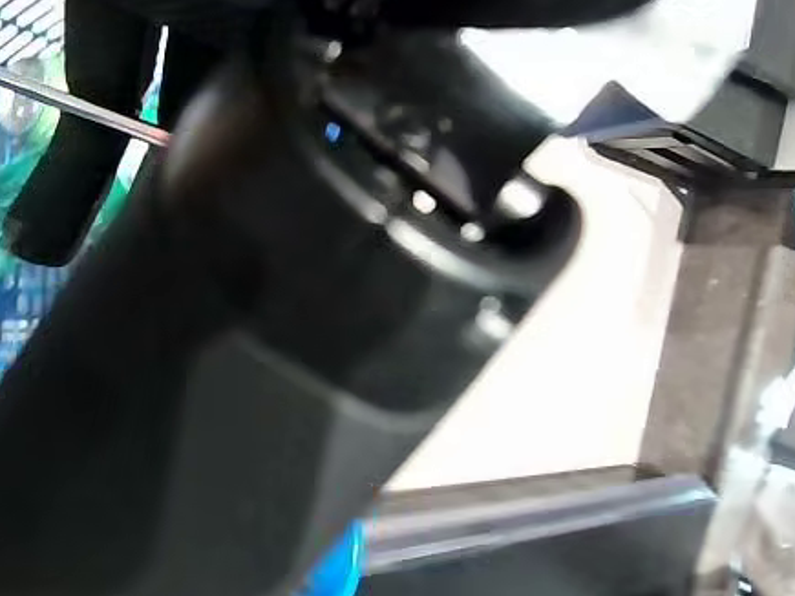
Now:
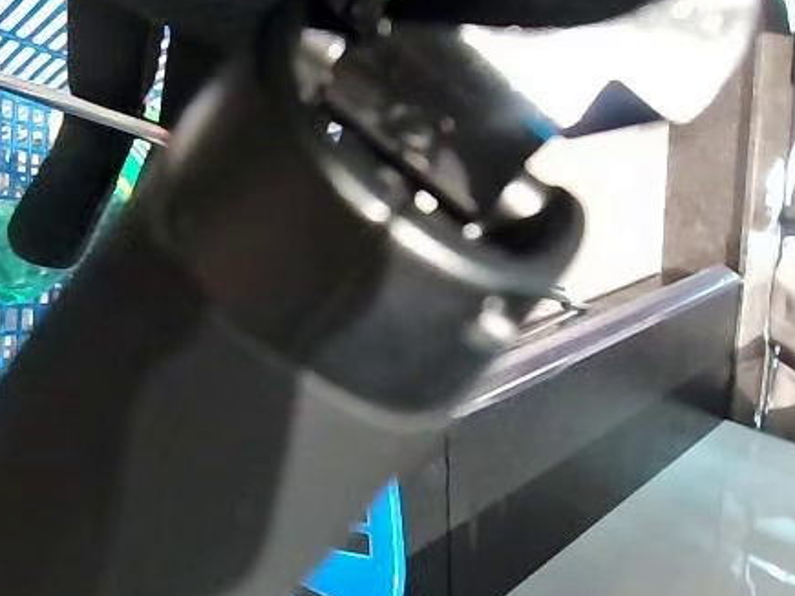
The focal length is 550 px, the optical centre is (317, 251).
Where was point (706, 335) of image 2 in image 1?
[665, 549]
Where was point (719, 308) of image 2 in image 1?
[685, 522]
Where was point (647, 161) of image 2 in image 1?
[641, 341]
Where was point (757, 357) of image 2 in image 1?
[719, 589]
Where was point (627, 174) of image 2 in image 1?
[619, 346]
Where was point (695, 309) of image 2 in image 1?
[659, 517]
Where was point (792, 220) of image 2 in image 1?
[784, 447]
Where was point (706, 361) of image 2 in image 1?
[662, 578]
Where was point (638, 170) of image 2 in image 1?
[631, 346]
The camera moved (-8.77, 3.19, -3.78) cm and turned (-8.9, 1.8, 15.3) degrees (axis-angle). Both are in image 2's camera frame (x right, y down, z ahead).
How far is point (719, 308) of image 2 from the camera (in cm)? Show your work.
Same point in image 1: (685, 522)
Lens distortion: small
Corrected for the turn = (685, 522) rotated by (8.9, -1.8, -15.3) degrees = (687, 325)
Shift in x = 687 - 719 = -32 px
Pixels from centre = 687 - 317 = 370 px
Depth = (focal length · move right - pixels from centre · move ahead) / shift = (550 · (-8.77) - 370 · (-3.78)) / (-32) = (-4823.5 - (-1398.6)) / (-32) = -3424.9 / (-32) = 107.0 cm
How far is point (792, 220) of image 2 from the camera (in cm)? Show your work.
Same point in image 1: (784, 447)
Lens distortion: small
Corrected for the turn = (784, 447) rotated by (8.9, -1.8, -15.3) degrees = (766, 233)
Shift in x = 766 - 792 = -26 px
Pixels from centre = 766 - 317 = 449 px
Depth = (focal length · move right - pixels from centre · move ahead) / shift = (550 · (-8.77) - 449 · (-3.78)) / (-26) = (-4823.5 - (-1697.22)) / (-26) = -3126.28 / (-26) = 120.2 cm
